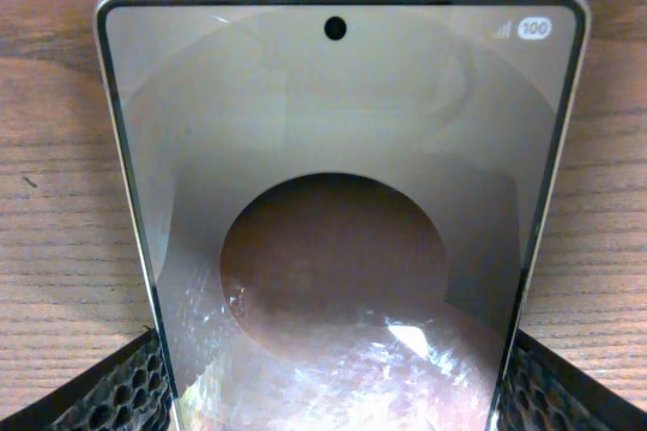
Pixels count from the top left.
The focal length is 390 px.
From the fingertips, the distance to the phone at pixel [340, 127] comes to 0.06 m.
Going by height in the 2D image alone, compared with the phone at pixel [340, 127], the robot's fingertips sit lower.
